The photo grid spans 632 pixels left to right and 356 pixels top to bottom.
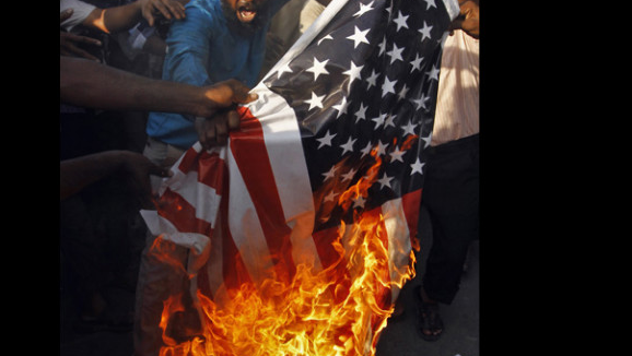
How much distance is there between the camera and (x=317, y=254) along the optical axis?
119 inches

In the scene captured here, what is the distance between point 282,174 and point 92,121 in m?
1.23

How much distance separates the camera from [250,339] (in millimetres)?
2982

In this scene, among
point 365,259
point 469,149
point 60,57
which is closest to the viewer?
point 60,57

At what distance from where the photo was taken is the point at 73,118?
2.96 meters

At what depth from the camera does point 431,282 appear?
3958 mm

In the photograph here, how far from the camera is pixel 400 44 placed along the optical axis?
9.93ft

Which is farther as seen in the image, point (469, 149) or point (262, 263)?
point (469, 149)

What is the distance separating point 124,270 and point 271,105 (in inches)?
61.8

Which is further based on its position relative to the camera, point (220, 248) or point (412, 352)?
point (412, 352)

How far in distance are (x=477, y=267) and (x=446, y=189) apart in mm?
1185

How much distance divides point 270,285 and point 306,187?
0.60 metres

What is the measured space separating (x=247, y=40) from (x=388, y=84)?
895 mm

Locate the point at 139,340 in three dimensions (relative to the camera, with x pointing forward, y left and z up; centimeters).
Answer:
(291, 100, -92)

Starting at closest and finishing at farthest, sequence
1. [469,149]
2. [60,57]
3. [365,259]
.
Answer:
[60,57] < [365,259] < [469,149]

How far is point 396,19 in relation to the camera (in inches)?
118

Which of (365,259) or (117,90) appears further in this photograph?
(365,259)

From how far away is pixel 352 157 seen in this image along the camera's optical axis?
2980 mm

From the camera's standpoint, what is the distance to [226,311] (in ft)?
9.59

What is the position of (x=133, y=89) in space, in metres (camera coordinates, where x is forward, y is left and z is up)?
(2.72, 0.98, 0.48)

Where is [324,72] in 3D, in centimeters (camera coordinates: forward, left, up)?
(289, -5, 58)

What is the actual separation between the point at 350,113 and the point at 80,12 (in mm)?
1635

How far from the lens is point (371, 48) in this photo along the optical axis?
9.55 ft
